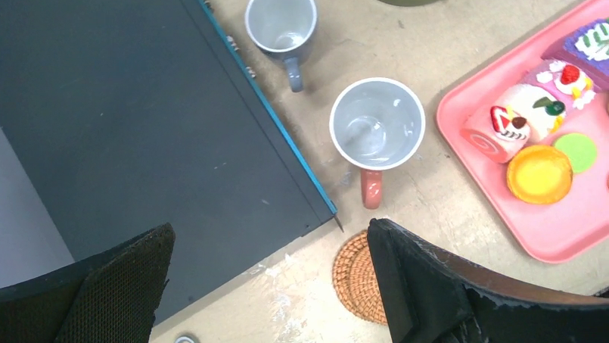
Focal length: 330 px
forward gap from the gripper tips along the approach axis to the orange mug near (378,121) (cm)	20.9
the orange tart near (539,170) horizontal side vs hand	right
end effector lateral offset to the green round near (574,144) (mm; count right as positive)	311
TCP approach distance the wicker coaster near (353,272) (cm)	8.3
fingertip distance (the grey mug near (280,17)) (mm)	266
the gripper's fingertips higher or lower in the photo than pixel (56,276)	higher
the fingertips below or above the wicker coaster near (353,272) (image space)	above
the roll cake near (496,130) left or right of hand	right
